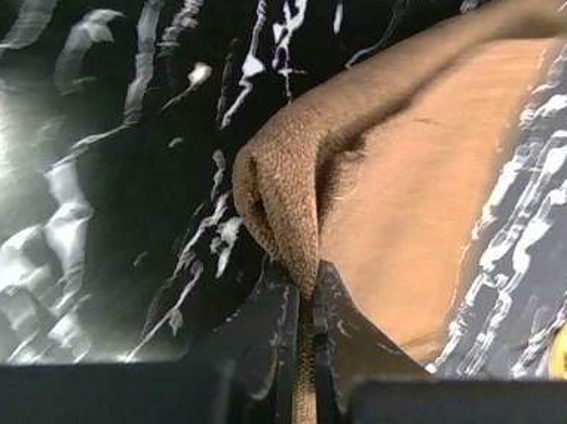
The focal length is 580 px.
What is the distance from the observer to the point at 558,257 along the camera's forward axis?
0.461m

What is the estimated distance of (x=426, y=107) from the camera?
23.7cm

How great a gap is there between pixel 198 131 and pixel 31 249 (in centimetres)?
7.1

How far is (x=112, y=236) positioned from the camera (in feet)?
0.720

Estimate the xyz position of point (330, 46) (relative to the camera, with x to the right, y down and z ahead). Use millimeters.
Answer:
(19, -66, 230)

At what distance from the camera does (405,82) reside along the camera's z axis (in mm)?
225

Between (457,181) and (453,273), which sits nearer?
(457,181)

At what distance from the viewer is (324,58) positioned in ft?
0.759

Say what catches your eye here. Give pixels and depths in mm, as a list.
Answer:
- plain olive-brown soft cloth napkin (435, 175): 277 mm

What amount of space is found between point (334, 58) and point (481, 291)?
246 mm

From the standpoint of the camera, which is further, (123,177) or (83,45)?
(123,177)

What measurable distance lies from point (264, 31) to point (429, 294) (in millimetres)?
198

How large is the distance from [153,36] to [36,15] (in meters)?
0.036

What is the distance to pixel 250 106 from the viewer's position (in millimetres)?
224

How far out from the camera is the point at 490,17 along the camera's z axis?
0.253 m

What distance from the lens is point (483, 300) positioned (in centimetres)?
41.9

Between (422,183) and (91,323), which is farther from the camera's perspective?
(422,183)

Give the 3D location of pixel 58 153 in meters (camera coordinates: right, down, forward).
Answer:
(-0.073, -0.019, 0.192)
